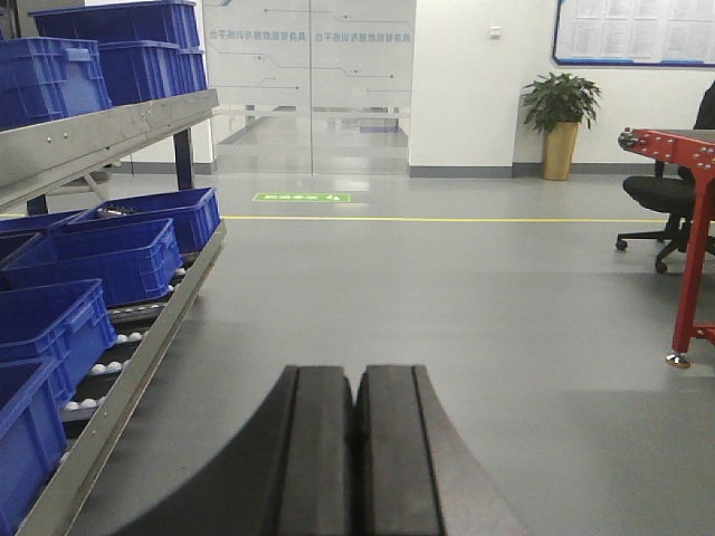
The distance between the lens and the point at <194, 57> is 195 centimeters.
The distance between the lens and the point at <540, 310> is 235 centimeters.
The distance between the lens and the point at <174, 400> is 170 centimeters.
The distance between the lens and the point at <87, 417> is 103 centimeters.
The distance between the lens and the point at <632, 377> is 185 centimeters.
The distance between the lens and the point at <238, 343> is 205 centimeters.
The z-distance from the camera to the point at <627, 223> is 361 centimeters.
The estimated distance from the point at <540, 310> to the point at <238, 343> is 127 centimeters.
